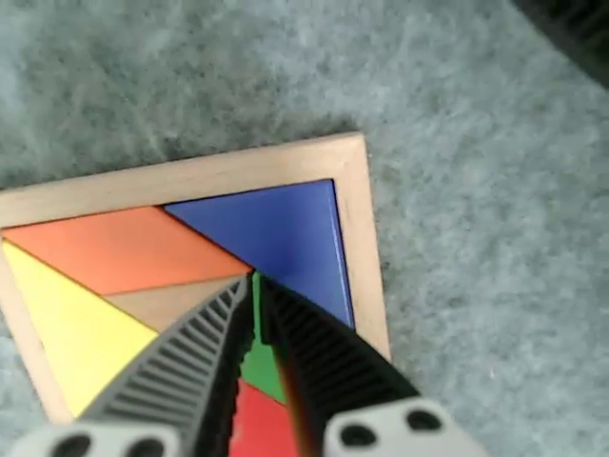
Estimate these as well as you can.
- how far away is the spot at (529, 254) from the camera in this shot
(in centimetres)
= 12.4
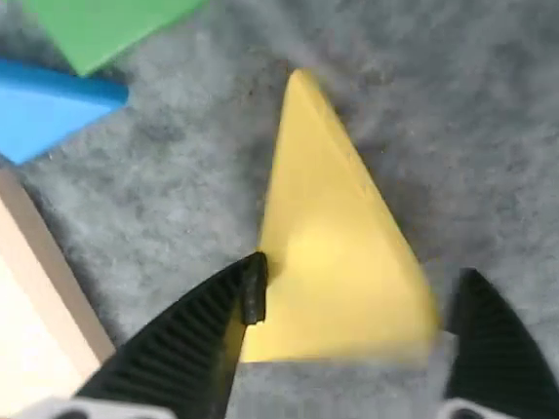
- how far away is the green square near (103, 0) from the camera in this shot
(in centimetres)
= 7.6
